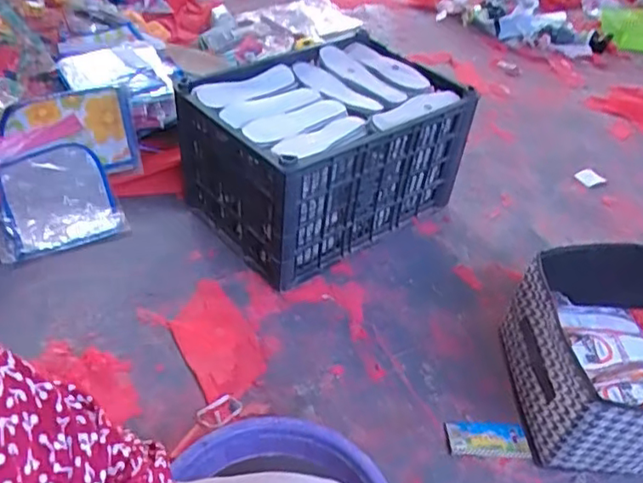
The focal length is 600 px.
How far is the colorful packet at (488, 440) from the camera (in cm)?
91.9
